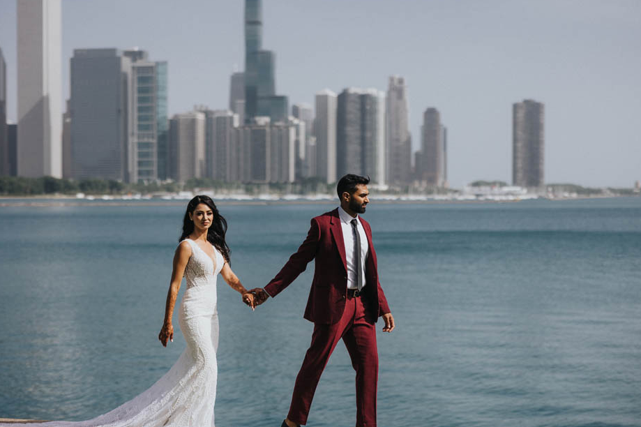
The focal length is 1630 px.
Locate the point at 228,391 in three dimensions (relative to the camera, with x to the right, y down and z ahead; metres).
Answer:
(-1.99, 3.86, 35.35)

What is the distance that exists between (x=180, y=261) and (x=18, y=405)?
65.9 ft

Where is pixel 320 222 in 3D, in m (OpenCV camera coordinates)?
(0.00, 0.07, 13.38)

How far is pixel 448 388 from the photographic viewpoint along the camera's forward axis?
1389 inches

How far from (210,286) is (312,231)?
1.07m

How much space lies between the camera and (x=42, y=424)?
48.1 ft

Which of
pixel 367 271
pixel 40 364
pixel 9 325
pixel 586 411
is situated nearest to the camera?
pixel 367 271

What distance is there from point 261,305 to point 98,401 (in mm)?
31419

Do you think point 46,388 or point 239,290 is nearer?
point 239,290

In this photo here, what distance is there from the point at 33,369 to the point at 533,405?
42.0 feet

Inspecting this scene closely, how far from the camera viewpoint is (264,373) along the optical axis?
3926cm

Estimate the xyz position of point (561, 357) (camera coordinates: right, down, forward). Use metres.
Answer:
(6.23, 3.73, 42.21)

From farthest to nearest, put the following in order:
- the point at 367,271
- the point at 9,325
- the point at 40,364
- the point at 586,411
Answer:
the point at 9,325
the point at 40,364
the point at 586,411
the point at 367,271

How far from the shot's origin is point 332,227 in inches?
530

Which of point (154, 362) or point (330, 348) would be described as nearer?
point (330, 348)

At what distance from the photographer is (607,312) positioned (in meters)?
63.4

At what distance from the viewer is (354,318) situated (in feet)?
44.8

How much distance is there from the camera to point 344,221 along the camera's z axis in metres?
13.6

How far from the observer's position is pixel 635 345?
46262mm

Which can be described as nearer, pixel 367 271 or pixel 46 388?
pixel 367 271

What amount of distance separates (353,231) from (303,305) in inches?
2097

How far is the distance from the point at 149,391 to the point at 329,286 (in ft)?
6.26

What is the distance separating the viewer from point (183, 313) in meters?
13.7
